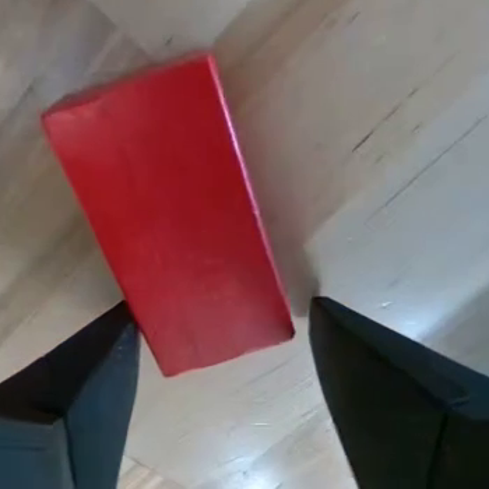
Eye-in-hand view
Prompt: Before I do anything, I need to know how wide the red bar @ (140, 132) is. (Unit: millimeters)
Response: Somewhere near 31 millimeters.

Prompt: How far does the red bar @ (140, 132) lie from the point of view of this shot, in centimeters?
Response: The red bar @ (140, 132) sits about 8.0 centimeters away.

